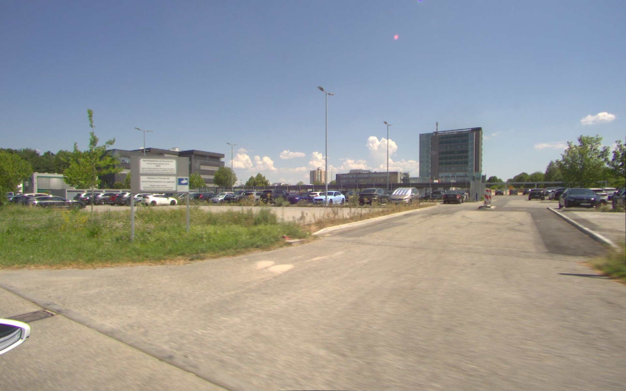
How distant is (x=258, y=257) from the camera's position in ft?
24.7

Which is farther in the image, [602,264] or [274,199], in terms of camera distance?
[274,199]

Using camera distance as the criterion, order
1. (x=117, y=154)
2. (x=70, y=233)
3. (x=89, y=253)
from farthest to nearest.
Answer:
(x=117, y=154)
(x=70, y=233)
(x=89, y=253)

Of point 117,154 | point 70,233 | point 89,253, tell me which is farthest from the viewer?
point 117,154

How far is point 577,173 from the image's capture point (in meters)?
43.6

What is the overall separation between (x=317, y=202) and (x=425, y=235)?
20.7 meters

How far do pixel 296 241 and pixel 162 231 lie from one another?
12.8ft

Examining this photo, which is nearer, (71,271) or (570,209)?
(71,271)

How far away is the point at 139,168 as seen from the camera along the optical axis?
29.3ft

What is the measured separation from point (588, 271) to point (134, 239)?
10.4m

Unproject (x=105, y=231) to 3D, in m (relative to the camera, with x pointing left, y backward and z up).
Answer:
(6.79, -10.46, -0.94)

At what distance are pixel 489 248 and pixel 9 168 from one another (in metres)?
76.0

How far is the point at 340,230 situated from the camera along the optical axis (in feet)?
39.6

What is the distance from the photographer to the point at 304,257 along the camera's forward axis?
24.5ft

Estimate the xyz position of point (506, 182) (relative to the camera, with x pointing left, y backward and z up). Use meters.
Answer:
(-45.92, -76.04, 4.31)

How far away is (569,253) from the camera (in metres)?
7.20

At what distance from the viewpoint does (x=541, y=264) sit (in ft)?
20.9

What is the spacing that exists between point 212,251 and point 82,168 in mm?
8401

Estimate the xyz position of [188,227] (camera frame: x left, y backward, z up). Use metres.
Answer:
(3.64, -9.32, -0.73)

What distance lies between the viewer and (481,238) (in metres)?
9.56

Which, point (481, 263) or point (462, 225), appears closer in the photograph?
point (481, 263)

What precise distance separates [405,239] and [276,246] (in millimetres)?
3844

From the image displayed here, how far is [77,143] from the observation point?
1240 cm
